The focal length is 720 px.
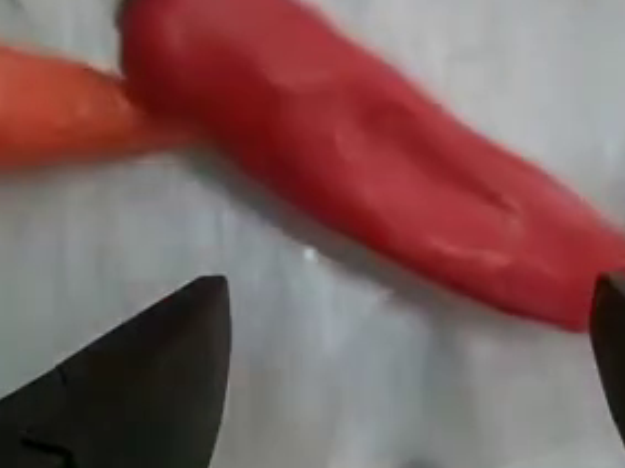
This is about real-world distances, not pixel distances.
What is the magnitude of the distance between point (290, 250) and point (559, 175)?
7.5 centimetres

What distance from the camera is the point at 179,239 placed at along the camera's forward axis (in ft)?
0.571

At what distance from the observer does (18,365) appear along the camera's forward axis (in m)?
0.167

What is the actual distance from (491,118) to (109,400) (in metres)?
0.143

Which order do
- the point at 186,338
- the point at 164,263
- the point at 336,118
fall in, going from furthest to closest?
the point at 164,263
the point at 336,118
the point at 186,338

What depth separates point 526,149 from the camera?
187mm

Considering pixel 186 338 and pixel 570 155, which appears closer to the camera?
pixel 186 338

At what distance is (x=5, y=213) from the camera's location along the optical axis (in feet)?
0.557

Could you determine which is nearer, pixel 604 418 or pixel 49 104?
pixel 49 104

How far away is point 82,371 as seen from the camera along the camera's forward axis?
0.075 meters

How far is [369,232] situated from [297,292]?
33mm

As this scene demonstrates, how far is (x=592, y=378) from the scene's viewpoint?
0.183 m

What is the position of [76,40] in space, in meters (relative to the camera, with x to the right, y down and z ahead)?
(-0.058, -0.048, 0.176)

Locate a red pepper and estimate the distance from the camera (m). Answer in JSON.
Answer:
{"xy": [358, 149], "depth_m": 0.146}

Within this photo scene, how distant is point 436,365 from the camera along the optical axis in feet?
0.583

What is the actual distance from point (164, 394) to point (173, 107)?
84 mm

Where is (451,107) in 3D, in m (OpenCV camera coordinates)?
(0.037, -0.034, 0.186)

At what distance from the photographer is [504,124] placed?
0.187 meters
